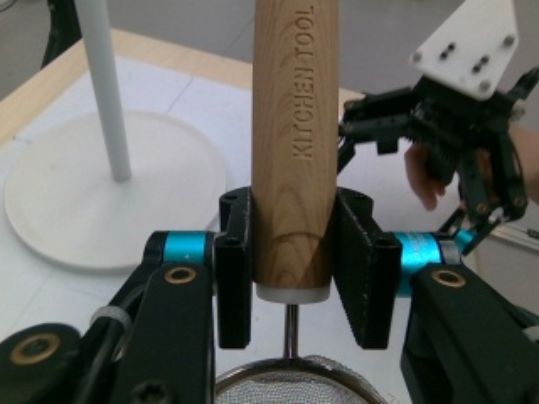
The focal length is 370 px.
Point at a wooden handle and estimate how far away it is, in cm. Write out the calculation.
Position in the image: (293, 186)
Endpoints: (253, 150), (336, 151)
Apparent size = √((336 - 253)² + (151 - 150)²) = 83 px
Real size ≈ 1.9 cm
Distance from the camera = focal length · real size / apparent size = 370 · 1.9 / 83 = 8.5 cm
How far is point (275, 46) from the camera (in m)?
0.083
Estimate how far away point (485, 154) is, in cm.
26.4
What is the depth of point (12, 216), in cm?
31.9
